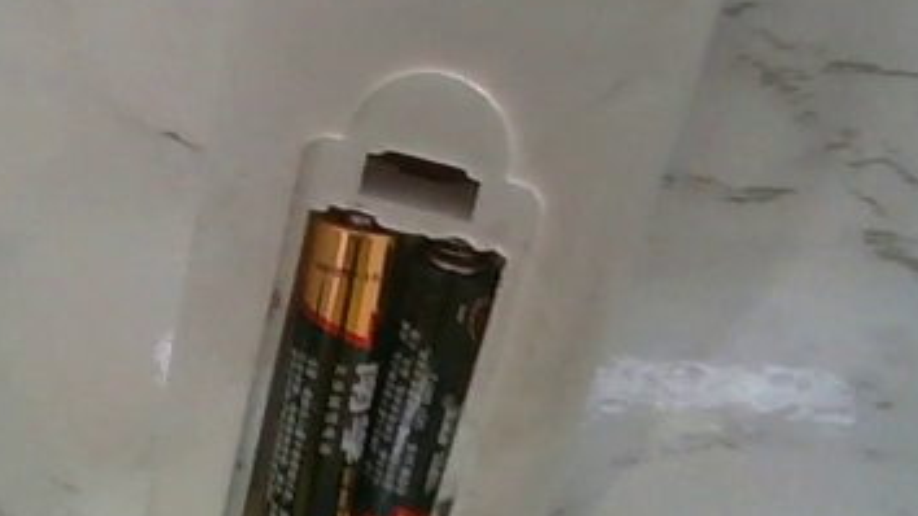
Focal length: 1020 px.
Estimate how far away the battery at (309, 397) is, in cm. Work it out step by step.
True size ~ 1.1 cm
Edges: (269, 390), (366, 408)
Size in pixels = sqrt((366 - 269)**2 + (408 - 390)**2) = 99 px
Distance = focal length * true size / size in pixels = 1020 * 1.1 / 99 = 11.3 cm
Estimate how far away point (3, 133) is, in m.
0.134
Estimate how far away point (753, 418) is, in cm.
12.7
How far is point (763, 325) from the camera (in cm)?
12.3
